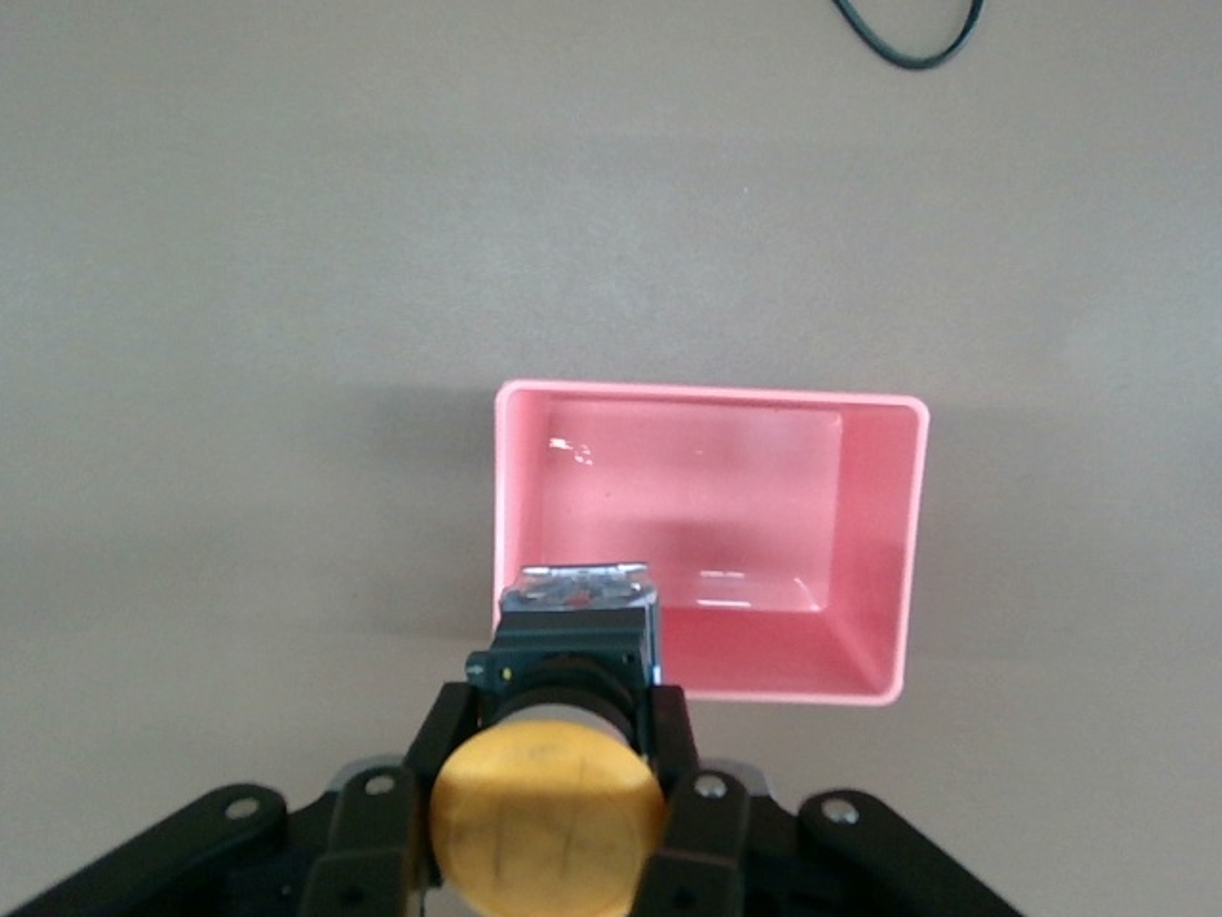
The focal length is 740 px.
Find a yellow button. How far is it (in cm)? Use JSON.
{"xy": [548, 812], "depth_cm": 11.2}
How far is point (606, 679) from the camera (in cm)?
14.1
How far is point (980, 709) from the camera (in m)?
0.336
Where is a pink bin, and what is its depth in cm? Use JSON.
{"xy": [869, 554], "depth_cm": 28.4}
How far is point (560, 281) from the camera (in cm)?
31.2
